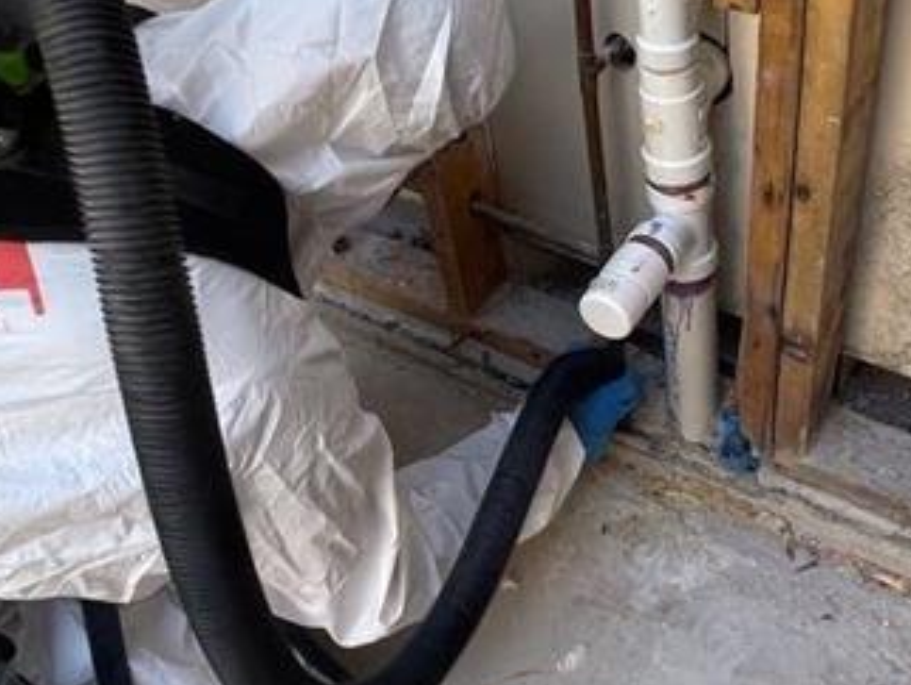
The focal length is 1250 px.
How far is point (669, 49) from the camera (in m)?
1.01
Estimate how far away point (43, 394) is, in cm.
82.4
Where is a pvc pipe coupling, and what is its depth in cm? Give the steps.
Location: (649, 270)
Opposite edges: (587, 324), (705, 216)
Apparent span = √((705 − 587)² + (324 − 216)²) = 160 px
Actual span ≈ 13.9 cm
Depth = focal length × actual span ÷ apparent span = 1250 × 13.9 ÷ 160 = 108.6 cm
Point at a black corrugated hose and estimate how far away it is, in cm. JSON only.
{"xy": [173, 321], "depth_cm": 72.3}
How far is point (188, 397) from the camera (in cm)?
73.5
